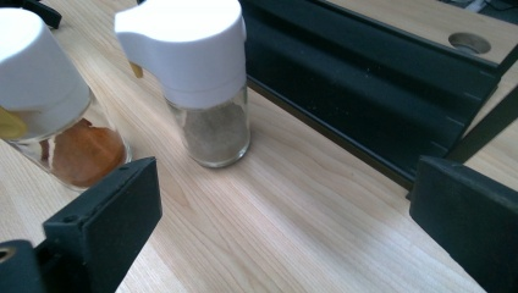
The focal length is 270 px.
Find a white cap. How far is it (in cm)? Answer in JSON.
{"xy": [182, 36], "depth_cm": 13.2}
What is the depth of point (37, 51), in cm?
13.6
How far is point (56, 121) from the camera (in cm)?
15.8
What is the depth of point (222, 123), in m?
0.19
